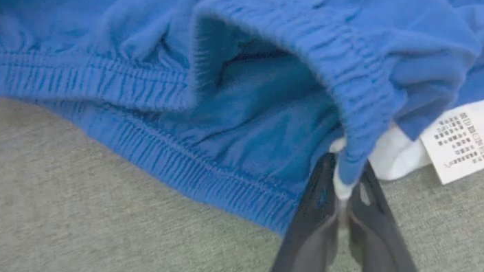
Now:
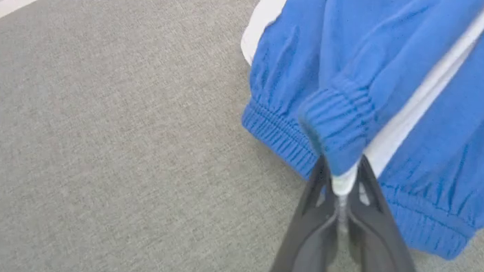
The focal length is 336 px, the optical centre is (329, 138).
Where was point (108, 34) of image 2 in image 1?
out of view
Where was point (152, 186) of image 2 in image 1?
hidden
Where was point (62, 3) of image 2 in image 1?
out of view
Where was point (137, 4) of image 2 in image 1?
out of view
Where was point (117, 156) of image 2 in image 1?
out of view
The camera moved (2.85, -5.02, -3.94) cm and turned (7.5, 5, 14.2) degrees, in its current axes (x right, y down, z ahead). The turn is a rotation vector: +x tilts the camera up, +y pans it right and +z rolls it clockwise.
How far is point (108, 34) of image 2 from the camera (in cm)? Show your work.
Same point in image 1: out of view, so can't triangulate
Depth ≈ 26.9 cm
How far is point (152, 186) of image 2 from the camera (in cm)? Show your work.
Same point in image 1: hidden, so can't triangulate
Depth ≈ 20.2 cm
